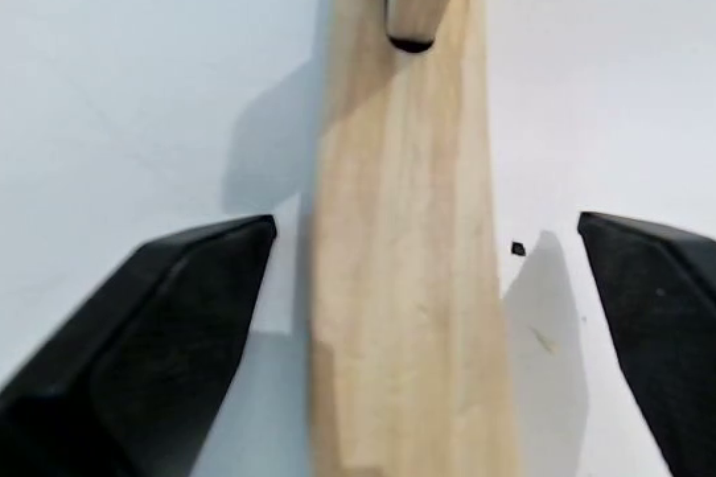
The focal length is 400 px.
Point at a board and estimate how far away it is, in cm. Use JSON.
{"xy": [414, 420], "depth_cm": 7.1}
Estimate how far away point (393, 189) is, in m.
0.08
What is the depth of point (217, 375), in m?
0.07
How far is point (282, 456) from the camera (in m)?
0.08
